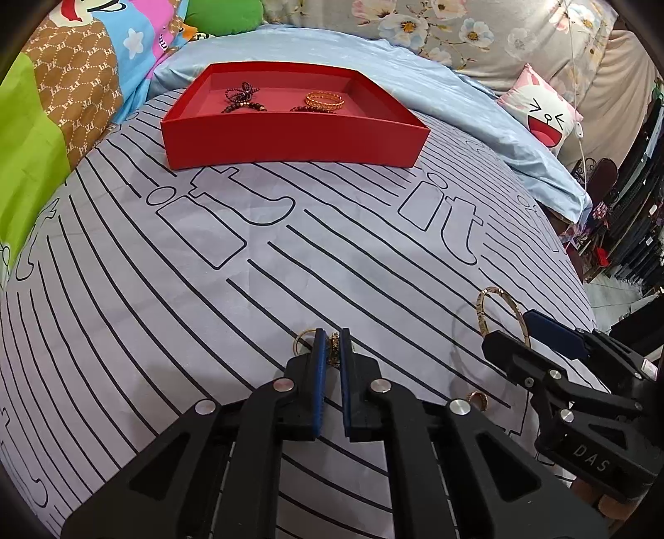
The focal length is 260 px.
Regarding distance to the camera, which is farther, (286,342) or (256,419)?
(286,342)

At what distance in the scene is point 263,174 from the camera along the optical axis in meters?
0.195

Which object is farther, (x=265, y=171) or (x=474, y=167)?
(x=474, y=167)

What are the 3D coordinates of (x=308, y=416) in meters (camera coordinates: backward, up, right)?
(-0.064, -0.042, -0.007)

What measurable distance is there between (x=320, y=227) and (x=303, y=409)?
129 mm

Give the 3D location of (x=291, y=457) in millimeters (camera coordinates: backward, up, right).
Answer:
(-96, -89, -19)

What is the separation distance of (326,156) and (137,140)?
222 mm

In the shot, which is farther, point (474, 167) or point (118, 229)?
point (474, 167)

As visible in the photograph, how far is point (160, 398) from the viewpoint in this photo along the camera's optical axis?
3.77 inches

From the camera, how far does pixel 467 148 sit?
1.126ft

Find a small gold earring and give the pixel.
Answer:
(334,346)

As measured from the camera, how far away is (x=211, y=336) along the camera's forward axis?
0.122 meters

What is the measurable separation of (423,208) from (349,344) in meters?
0.161

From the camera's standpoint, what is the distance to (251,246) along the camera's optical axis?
0.156m

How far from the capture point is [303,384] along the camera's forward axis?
76 millimetres

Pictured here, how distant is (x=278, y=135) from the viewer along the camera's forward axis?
18.5 cm

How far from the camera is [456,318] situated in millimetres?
159

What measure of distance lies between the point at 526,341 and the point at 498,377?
0.109 ft
